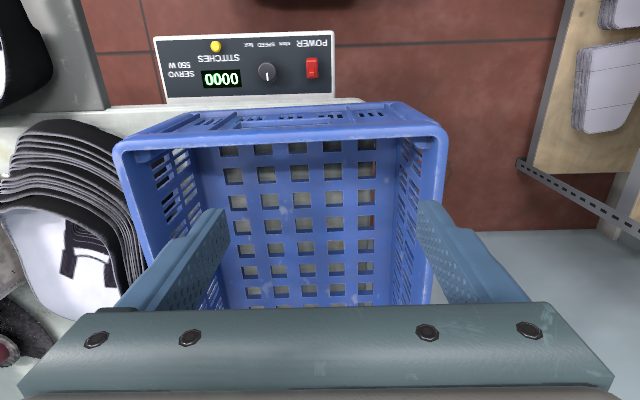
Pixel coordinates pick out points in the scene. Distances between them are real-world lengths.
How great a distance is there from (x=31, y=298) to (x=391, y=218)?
64.7cm

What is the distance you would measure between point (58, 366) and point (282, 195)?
0.411m

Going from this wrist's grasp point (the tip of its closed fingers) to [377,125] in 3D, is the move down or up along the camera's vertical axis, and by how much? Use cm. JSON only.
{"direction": "up", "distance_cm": 7.7}

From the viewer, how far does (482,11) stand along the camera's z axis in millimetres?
1043

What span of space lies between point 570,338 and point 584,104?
1.274 metres

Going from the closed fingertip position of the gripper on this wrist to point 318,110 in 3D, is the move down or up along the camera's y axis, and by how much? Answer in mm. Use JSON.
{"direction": "up", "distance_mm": 126}

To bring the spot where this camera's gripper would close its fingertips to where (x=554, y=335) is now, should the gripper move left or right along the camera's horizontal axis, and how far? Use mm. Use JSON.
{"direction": "right", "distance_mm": 47}

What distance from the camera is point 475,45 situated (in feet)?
3.556

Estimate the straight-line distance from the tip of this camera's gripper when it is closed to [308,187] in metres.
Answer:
0.306

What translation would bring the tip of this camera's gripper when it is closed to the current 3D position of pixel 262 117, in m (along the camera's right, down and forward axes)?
(-0.073, -0.115, 0.241)

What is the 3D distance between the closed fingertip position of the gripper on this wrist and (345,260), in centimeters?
37.0

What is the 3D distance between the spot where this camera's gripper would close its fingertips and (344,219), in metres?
0.329

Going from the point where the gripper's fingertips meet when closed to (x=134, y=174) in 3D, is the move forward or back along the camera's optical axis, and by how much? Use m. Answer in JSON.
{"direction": "forward", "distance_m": 0.140}

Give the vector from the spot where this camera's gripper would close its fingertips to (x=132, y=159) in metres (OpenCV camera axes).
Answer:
(-0.177, -0.049, 0.138)

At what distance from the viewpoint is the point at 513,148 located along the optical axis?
1.230m

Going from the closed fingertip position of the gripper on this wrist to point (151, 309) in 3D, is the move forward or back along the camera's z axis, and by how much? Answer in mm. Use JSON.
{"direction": "back", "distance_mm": 67}

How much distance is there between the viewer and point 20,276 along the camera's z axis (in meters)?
0.530

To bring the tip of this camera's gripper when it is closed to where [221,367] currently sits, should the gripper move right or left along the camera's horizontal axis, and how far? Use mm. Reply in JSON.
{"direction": "left", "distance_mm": 20}

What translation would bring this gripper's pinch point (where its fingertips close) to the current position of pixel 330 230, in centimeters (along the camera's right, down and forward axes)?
(1.6, 3.7, 33.9)

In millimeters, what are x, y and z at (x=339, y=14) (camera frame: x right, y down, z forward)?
(64, -607, 1048)
